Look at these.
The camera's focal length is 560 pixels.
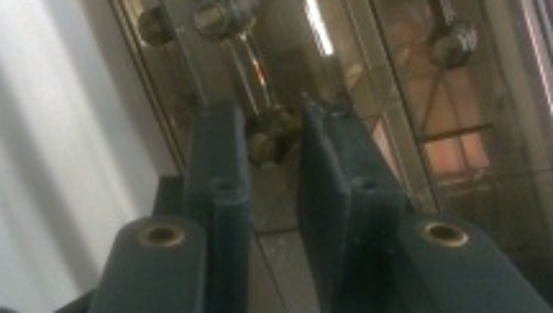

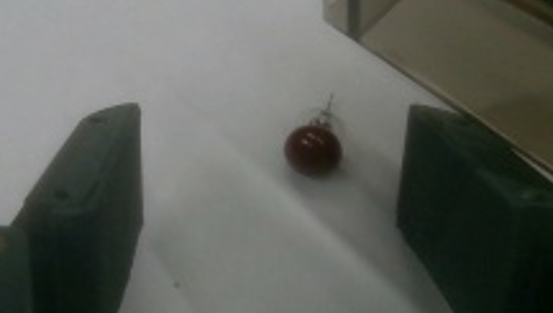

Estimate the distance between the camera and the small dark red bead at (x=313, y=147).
Its depth is about 0.111 m.
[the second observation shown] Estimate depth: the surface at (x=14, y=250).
Depth: 0.061 m.
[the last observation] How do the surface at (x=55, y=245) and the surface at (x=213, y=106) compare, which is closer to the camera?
Pretty sure it's the surface at (x=55, y=245).
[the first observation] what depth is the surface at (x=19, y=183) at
Close to 0.123 m.
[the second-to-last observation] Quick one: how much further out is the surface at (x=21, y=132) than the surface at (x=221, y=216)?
0.052 m farther.
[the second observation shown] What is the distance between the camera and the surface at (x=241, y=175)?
Looks like 0.119 m.
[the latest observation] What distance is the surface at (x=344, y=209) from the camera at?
It's roughly 0.115 m from the lens.
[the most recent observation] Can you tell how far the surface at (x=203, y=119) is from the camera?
That's 0.126 m.
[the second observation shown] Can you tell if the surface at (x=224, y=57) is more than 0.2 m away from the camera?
no
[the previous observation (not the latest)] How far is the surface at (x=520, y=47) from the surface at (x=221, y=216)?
Around 0.086 m, point to point.
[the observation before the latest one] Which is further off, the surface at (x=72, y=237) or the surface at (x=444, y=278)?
That's the surface at (x=72, y=237).
